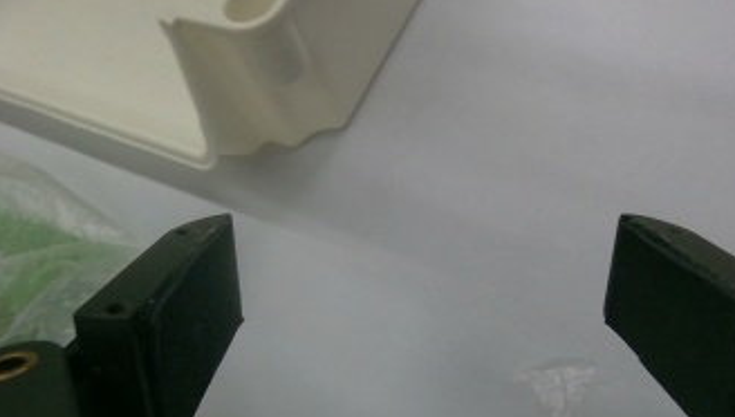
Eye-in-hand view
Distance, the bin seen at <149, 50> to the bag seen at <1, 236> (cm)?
12 centimetres
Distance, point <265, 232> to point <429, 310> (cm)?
7 centimetres
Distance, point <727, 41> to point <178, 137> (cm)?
24 centimetres
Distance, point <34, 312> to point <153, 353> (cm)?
15 centimetres
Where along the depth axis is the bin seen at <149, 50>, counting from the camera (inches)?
10 inches
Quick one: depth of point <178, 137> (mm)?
229 millimetres
